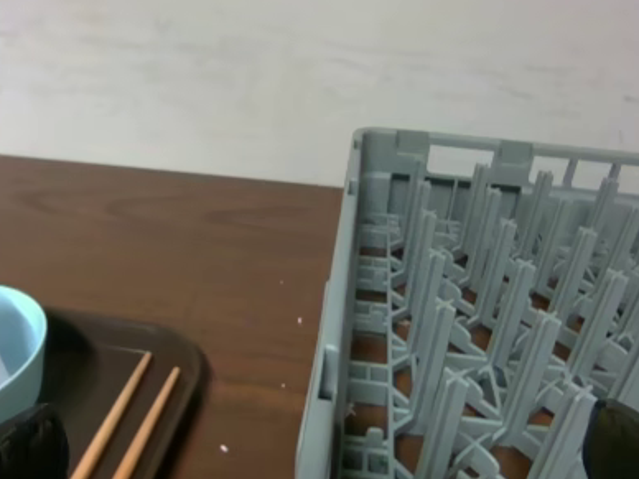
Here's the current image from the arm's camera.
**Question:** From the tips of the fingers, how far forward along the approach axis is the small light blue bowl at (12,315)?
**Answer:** About 19.4 cm

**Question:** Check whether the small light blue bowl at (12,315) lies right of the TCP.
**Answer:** Nope

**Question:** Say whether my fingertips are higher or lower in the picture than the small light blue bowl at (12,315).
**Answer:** Lower

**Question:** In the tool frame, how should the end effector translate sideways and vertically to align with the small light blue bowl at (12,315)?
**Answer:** 17.7 cm to the left; 9.1 cm down

